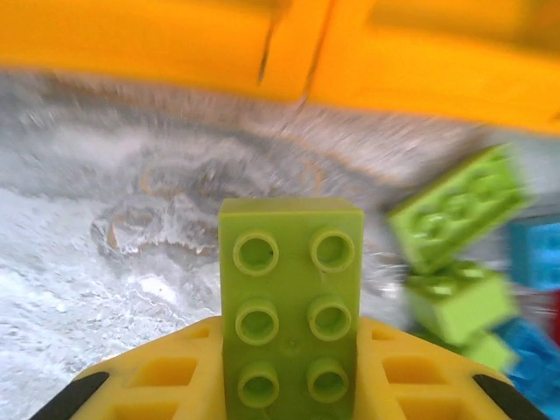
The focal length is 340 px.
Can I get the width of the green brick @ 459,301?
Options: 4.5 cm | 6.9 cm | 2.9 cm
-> 2.9 cm
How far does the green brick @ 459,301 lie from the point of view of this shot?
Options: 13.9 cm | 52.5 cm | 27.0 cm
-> 13.9 cm
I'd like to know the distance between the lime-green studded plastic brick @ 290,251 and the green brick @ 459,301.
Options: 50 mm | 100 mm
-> 100 mm
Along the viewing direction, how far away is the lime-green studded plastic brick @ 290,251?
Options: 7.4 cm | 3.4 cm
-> 7.4 cm
